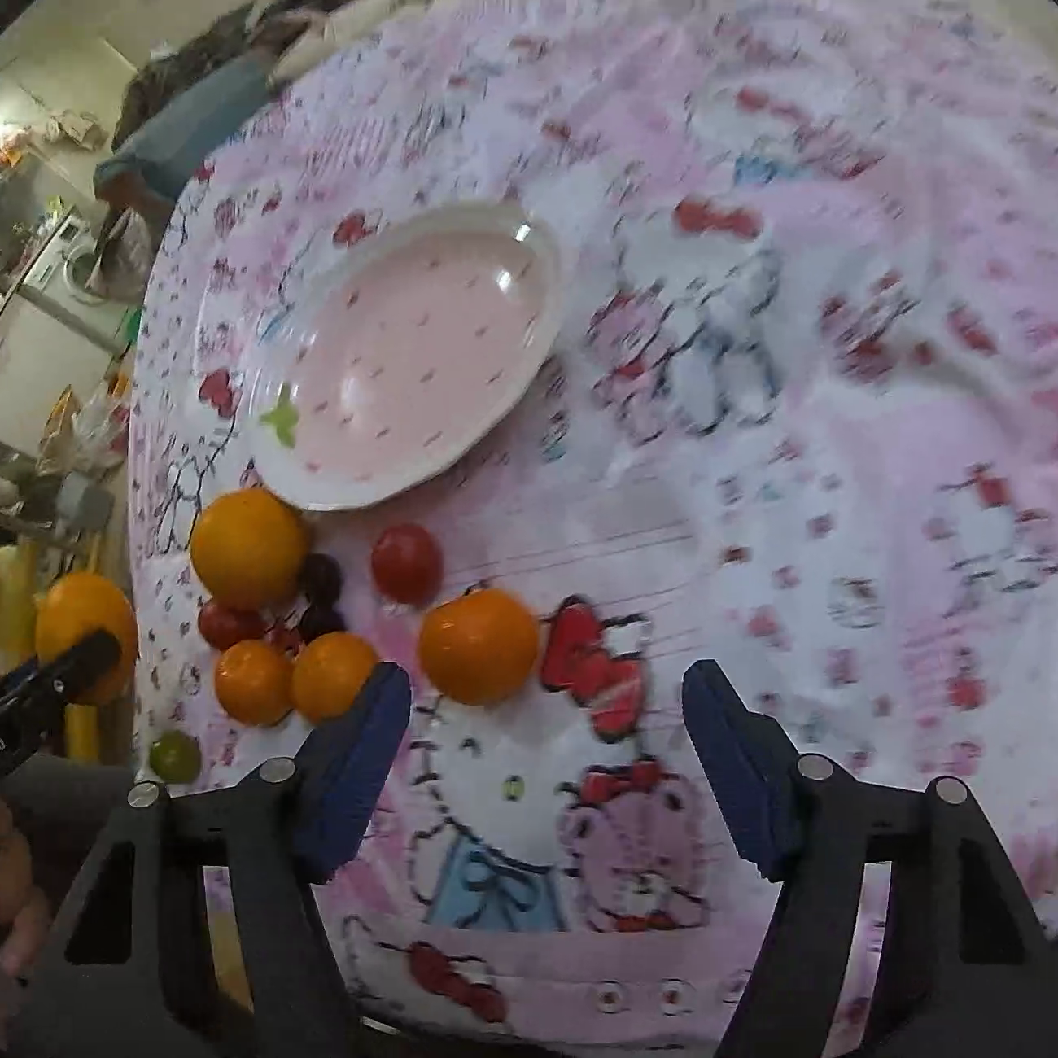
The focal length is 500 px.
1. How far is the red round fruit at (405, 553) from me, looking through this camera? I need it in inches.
Depth: 7.5 in.
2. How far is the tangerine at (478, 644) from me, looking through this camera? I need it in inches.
Depth: 6.2 in.
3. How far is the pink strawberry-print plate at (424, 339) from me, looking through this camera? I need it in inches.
Depth: 10.0 in.
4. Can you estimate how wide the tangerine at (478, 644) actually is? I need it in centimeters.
It measures about 4.2 cm.
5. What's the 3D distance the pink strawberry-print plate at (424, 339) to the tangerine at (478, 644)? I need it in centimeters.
approx 18.0 cm
